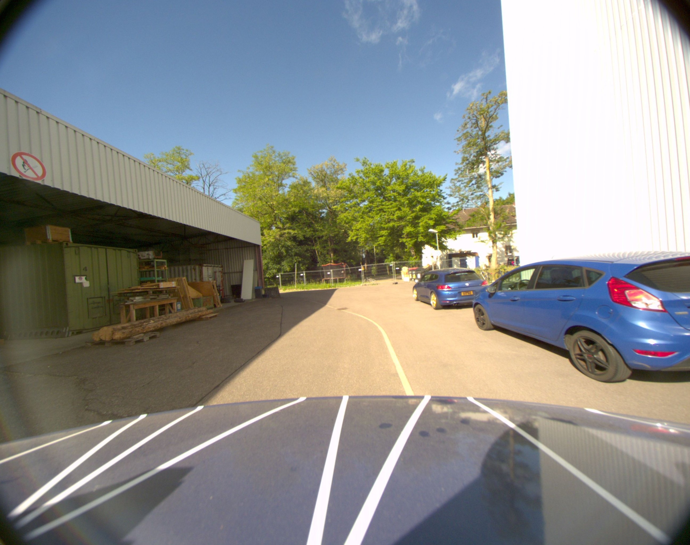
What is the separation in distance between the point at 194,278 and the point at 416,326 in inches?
572

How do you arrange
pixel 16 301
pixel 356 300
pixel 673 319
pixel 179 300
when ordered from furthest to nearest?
pixel 356 300 > pixel 179 300 > pixel 16 301 > pixel 673 319

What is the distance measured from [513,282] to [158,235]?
20.3m

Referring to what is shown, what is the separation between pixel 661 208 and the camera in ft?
18.7

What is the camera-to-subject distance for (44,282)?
7.37 meters

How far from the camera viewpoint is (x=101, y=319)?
835 cm

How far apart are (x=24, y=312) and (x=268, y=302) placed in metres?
9.39

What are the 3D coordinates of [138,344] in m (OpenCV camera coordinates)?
(-5.16, 1.71, 6.00)

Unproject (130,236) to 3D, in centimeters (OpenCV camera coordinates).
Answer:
(-1401, -248, 1574)

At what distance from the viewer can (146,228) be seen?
48.5 feet

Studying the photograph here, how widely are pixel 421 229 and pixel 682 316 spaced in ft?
75.6

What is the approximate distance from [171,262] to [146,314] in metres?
9.23

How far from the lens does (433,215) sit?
26382 mm

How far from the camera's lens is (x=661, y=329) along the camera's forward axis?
2.35 meters

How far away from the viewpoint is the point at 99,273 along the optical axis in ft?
27.6

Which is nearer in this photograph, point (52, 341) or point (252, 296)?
point (52, 341)

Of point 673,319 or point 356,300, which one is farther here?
point 356,300

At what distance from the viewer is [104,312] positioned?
8462 millimetres

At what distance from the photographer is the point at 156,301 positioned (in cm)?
877

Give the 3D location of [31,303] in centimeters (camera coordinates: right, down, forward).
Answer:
(-968, 88, 745)

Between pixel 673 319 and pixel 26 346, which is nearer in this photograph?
pixel 673 319

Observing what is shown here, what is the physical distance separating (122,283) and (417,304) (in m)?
11.7

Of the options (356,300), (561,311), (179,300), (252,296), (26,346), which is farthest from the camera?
(252,296)
